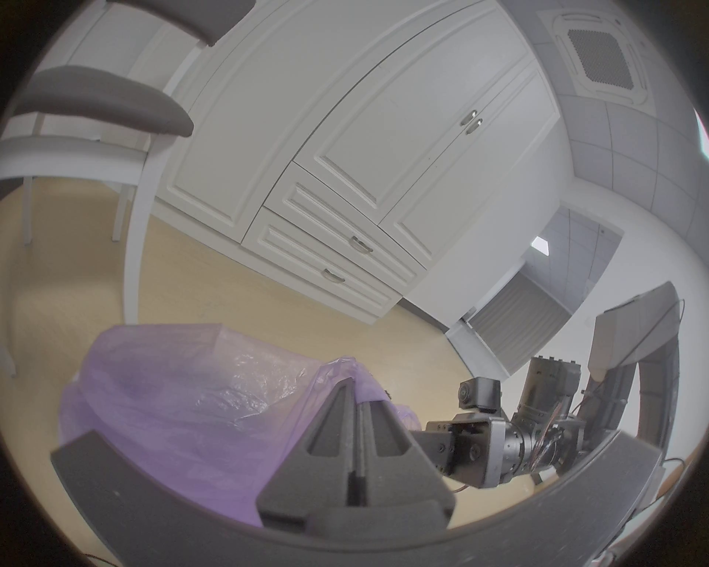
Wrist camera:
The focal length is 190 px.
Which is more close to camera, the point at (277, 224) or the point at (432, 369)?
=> the point at (277, 224)
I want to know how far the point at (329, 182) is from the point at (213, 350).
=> 619 millimeters
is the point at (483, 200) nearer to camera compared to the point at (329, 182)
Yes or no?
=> no
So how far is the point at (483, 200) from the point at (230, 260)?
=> 1178 millimeters
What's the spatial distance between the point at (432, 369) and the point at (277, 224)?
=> 1303 millimeters
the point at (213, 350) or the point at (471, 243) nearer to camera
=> the point at (213, 350)
